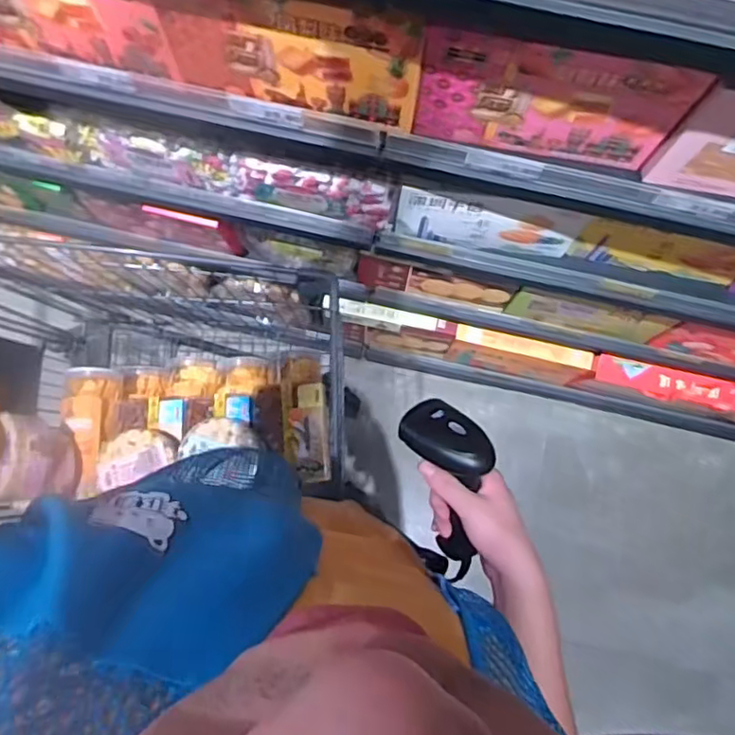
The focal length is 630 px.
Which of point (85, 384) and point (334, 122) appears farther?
point (85, 384)

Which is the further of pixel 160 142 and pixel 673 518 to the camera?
pixel 673 518

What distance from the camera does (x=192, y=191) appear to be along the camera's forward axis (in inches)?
41.80

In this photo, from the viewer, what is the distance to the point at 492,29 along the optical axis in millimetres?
600

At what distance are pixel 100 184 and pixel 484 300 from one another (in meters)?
0.75

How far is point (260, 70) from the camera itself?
73.1 centimetres

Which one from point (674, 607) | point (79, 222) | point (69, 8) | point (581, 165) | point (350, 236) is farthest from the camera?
point (674, 607)

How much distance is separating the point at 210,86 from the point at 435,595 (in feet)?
2.17

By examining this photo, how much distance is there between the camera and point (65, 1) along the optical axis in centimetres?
69.4

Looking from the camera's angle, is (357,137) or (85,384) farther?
(85,384)

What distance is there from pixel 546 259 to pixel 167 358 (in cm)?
81.0

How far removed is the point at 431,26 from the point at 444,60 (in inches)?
1.94

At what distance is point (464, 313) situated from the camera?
1358 millimetres

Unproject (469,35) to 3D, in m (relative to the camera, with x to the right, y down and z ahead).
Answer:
(0.099, -0.322, 0.613)

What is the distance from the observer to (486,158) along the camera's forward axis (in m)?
0.77

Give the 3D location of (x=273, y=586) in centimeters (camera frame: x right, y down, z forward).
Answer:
(-4.8, 11.2, 32.3)

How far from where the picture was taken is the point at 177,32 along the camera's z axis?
70.7cm

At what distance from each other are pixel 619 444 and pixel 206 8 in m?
1.45

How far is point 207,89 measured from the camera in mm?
793

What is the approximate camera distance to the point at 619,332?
4.162ft

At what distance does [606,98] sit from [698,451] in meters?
1.26

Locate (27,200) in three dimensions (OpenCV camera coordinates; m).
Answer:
(-0.726, -0.358, 1.351)

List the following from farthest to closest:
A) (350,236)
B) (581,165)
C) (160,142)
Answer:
(350,236) > (160,142) > (581,165)
